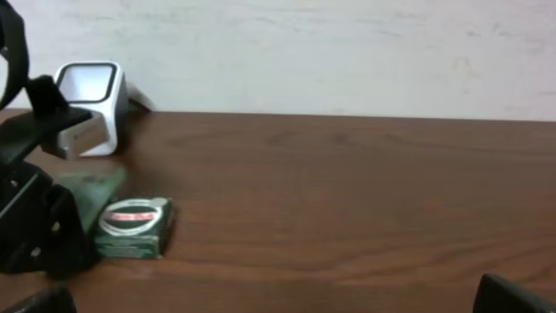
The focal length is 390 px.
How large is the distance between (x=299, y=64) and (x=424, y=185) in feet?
0.838

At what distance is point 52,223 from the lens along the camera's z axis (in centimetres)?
27.4

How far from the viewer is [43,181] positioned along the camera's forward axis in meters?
0.267

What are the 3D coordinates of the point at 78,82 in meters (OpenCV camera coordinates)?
(-0.255, -0.095, 0.497)

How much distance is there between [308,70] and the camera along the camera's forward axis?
0.586m

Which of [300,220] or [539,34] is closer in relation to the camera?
[300,220]

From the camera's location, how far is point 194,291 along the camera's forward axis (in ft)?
0.983

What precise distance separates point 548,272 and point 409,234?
115 mm

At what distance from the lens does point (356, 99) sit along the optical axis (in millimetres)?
608

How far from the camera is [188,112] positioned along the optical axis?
0.618m

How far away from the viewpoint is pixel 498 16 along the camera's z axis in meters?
0.551

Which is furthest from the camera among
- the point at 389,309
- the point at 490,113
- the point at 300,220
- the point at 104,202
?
the point at 490,113

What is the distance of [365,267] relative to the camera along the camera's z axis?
0.329 m

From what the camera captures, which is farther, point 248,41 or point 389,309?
point 248,41

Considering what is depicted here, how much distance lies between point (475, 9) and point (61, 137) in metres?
0.538

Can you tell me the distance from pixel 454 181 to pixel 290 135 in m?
0.218

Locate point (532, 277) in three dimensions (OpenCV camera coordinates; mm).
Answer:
(213, 102, 325)

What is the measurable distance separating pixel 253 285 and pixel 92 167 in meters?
0.269

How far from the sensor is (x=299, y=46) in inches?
22.44

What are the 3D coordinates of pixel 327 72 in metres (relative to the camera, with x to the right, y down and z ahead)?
(0.074, -0.124, 0.588)

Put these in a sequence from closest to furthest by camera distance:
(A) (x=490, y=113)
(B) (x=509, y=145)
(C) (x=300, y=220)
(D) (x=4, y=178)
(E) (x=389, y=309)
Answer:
(D) (x=4, y=178), (E) (x=389, y=309), (C) (x=300, y=220), (B) (x=509, y=145), (A) (x=490, y=113)

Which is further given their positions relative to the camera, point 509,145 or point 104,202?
point 509,145

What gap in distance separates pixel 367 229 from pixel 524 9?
0.407 meters
